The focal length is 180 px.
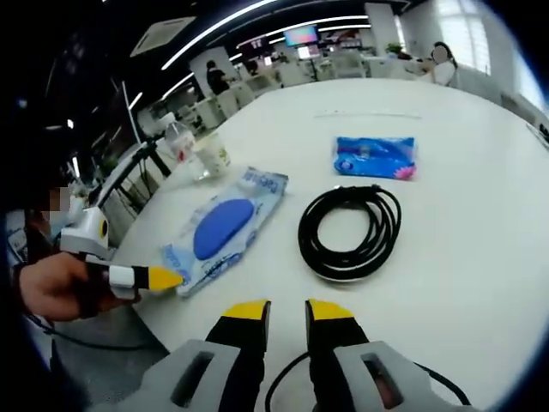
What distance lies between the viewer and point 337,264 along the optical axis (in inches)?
6.63

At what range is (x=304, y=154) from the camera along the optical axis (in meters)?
0.323

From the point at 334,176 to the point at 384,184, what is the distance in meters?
0.077

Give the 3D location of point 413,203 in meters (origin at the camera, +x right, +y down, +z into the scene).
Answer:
(0.163, -0.013, 0.185)

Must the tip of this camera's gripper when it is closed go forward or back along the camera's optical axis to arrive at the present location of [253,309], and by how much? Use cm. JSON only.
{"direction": "back", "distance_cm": 4.2}

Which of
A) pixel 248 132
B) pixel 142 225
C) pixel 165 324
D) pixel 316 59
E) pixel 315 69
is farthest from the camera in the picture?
pixel 315 69

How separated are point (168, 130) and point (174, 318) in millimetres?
362

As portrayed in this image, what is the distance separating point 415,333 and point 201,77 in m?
5.380

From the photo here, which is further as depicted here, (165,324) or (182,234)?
(182,234)

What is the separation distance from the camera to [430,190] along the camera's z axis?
0.607 feet

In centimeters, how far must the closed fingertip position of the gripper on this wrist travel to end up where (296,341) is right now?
6.1

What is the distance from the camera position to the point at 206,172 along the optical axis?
15.84 inches

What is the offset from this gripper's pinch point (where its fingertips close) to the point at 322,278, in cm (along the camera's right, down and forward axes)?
(2.8, 0.9, 4.3)

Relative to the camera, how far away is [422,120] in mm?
298

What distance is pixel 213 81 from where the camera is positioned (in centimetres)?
242.7

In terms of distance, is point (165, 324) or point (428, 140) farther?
point (428, 140)

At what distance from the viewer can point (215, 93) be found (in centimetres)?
267.3

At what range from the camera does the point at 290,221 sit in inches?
9.06

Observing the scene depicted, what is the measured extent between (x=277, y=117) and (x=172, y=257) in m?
0.498

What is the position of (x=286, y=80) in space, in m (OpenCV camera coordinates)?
(0.098, -2.849, 3.112)

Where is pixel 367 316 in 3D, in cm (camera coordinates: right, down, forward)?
(7.6, 9.1, 13.1)

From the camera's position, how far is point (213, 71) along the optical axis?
7.514ft

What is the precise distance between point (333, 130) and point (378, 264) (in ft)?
1.019

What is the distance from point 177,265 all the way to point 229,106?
3568mm

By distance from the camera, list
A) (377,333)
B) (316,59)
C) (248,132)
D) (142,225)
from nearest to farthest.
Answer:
(377,333), (142,225), (248,132), (316,59)

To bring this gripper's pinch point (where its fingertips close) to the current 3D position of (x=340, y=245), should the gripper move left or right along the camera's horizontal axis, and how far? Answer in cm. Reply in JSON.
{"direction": "right", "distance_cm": 5.2}

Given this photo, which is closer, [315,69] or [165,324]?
[165,324]
